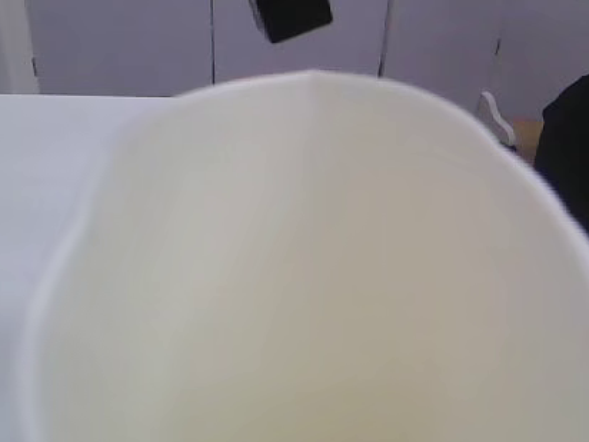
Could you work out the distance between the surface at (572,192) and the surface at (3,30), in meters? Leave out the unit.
1.019
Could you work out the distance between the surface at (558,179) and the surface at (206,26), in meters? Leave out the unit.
0.846
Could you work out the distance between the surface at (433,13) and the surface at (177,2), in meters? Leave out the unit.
0.647
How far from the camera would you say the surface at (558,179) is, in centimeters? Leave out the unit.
93.1
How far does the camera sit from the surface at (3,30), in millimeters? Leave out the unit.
1301
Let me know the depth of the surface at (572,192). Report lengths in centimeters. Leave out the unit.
91.7
